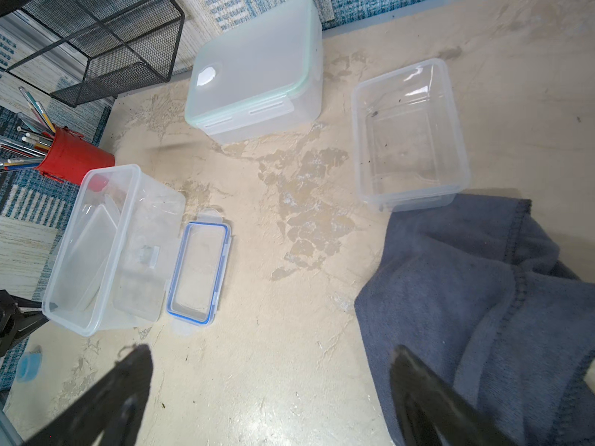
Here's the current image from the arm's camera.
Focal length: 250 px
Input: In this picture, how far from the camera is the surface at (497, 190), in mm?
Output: 254 mm
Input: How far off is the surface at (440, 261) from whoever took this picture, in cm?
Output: 19.7 cm
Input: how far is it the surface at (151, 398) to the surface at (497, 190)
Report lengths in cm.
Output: 47.7 cm
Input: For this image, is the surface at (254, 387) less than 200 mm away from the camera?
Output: no
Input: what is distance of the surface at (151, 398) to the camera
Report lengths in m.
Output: 0.336 m
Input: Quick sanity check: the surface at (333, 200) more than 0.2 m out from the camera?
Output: yes
